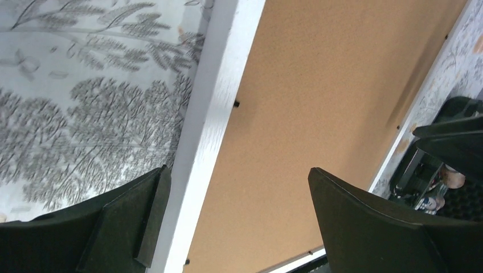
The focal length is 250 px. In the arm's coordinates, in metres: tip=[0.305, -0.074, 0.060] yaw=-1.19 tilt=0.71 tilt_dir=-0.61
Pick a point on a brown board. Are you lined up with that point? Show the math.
Brown board: pixel (344, 52)
Spot straight below the gripper: (216, 150)
Gap right in the picture ≈ 0.134 m
Gap up in the picture ≈ 0.051 m
Picture right, in the arm's axes = (cos(yaw), sin(yaw)) = (cos(-1.19), sin(-1.19)) = (0.372, -0.928)
Picture up, in the arm's axes = (-sin(yaw), cos(yaw)) = (0.928, 0.372)
Move = gap right × picture right + gap up × picture up = 0.134 × (0.372, -0.928) + 0.051 × (0.928, 0.372) = (0.097, -0.105) m
New position = tip + move = (0.305, -0.074) + (0.097, -0.105) = (0.402, -0.179) m
Length of the move = √(0.097² + (-0.105)²) = 0.143 m
Lined up (within 0.02 m)? 0.143 ≥ 0.02, so no
